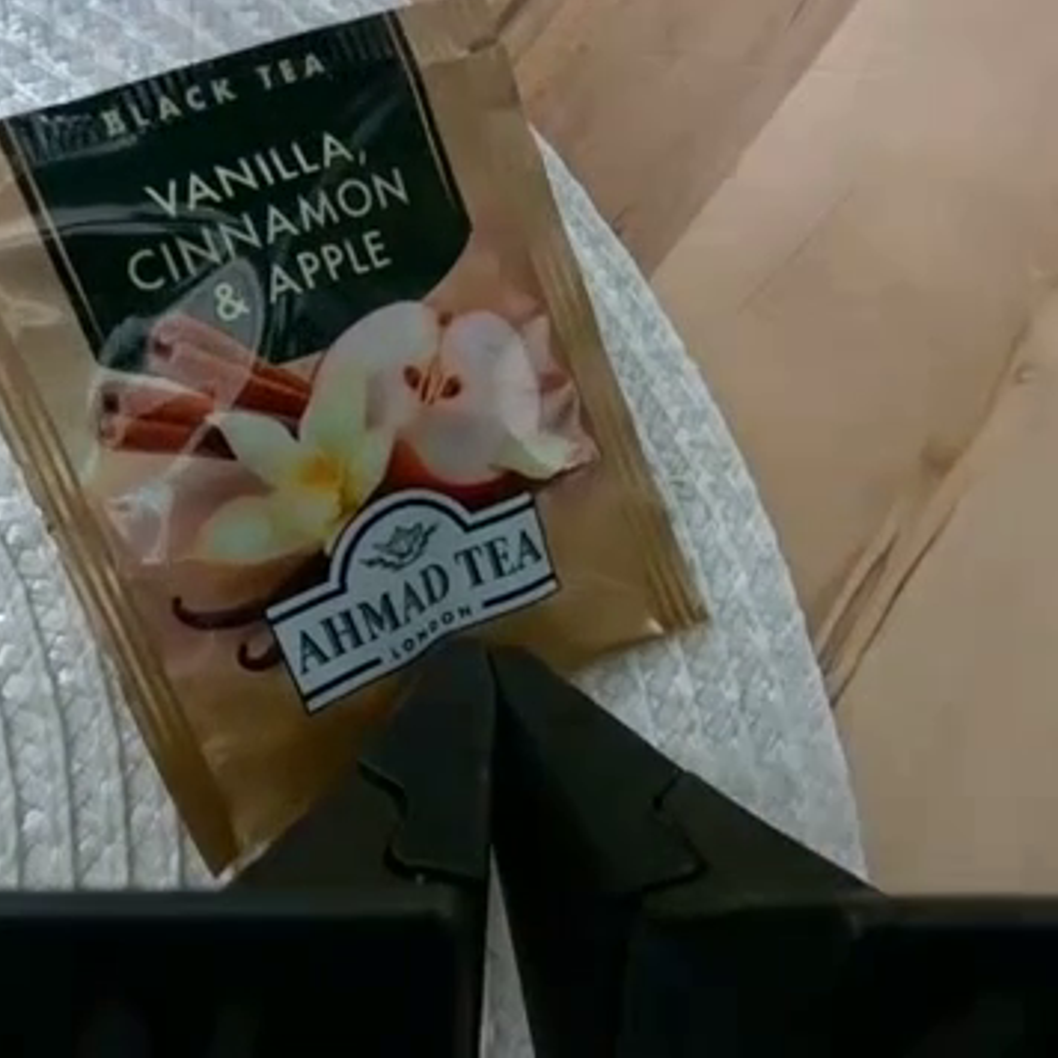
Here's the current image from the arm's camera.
- In the camera image, the brand label at <441, 566> is present on which side of the vanilla-cinnamon-apple tea packet at <242, 245>: right or left?
- Right.
- If you crop this photo from the bottom edge upward, is the vanilla-cinnamon-apple tea packet at <242, 245> the last of the two to be cut away, compared with the brand label at <441, 566>?
- Yes.
- Would a rightward swipe starting at the brand label at <441, 566>, as seen by the camera, head toward the vanilla-cinnamon-apple tea packet at <242, 245>?
- No.
